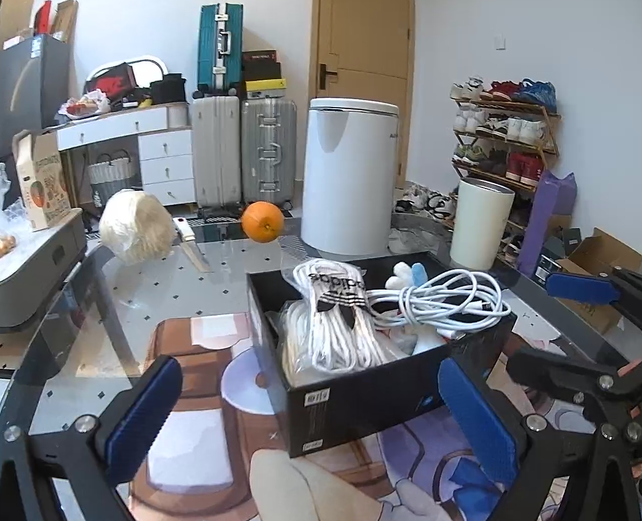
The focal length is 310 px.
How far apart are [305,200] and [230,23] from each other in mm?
1728

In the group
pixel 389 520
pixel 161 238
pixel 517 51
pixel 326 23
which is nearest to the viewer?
pixel 389 520

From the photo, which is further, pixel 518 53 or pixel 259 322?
pixel 518 53

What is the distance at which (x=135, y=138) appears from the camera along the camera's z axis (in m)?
1.60

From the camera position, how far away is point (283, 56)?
6.367 feet

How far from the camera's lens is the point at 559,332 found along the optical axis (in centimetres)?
28.9

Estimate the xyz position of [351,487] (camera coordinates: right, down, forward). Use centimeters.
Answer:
(2.0, 13.9, 15.0)

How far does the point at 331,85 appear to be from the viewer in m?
2.17

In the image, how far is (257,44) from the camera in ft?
6.01

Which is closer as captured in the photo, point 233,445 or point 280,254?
point 233,445

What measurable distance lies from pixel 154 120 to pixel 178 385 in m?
1.91

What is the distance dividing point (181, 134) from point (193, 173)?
0.26 metres

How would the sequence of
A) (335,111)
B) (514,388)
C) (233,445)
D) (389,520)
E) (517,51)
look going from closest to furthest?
(389,520)
(233,445)
(514,388)
(335,111)
(517,51)

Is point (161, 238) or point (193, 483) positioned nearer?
point (193, 483)

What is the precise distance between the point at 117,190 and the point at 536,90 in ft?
8.32

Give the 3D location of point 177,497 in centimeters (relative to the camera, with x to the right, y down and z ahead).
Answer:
(-8.5, 14.3, 12.9)

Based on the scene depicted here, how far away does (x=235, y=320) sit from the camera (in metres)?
0.29

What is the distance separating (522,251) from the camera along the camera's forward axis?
1.34 meters

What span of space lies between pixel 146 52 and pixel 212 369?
2387 millimetres

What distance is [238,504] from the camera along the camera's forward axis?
0.13m

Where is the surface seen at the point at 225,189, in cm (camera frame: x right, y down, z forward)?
(-60.3, -45.5, 185.6)

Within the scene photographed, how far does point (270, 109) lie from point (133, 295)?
1.68 meters

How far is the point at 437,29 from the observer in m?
1.84
